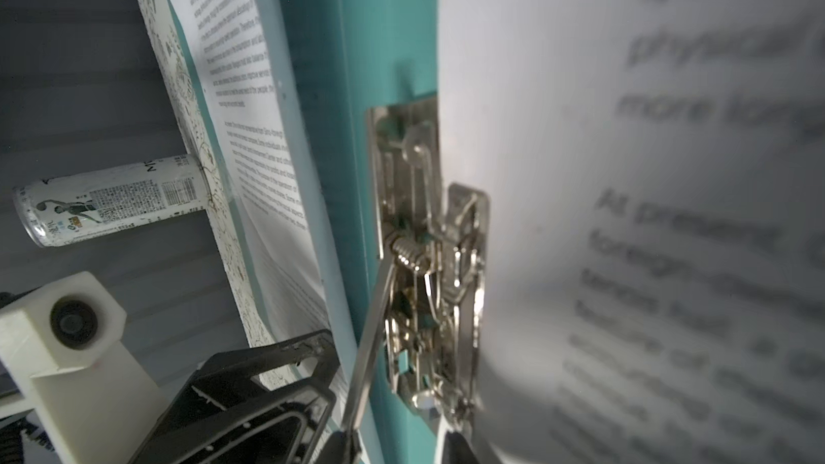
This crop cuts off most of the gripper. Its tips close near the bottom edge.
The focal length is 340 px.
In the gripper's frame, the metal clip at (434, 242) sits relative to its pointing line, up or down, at 6 centimeters up.
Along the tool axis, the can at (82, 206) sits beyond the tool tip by 24 centimeters.
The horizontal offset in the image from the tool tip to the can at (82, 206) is 28 centimeters left.
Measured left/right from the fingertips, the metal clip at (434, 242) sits 1 centimeter right.
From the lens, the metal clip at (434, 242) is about 8 centimeters away.
